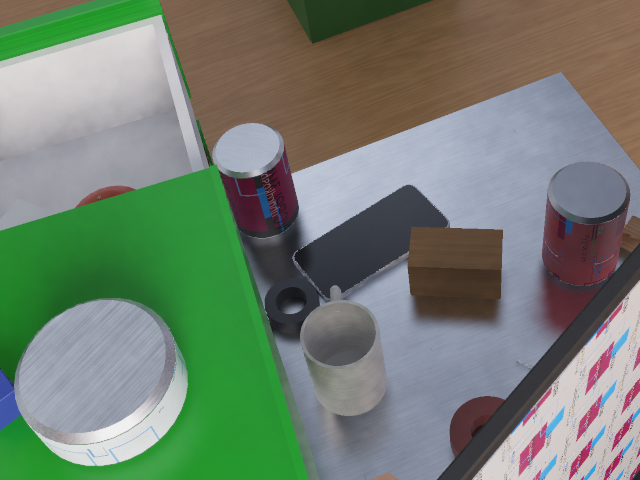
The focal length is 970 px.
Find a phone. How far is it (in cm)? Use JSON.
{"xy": [367, 242], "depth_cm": 101.5}
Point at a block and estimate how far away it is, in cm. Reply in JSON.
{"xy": [455, 262], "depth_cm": 93.3}
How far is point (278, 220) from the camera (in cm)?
102.4
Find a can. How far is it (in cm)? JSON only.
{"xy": [101, 381], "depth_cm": 48.8}
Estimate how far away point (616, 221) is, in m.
0.880
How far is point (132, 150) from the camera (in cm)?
79.6
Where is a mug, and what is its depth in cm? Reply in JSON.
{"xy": [341, 345], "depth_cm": 93.6}
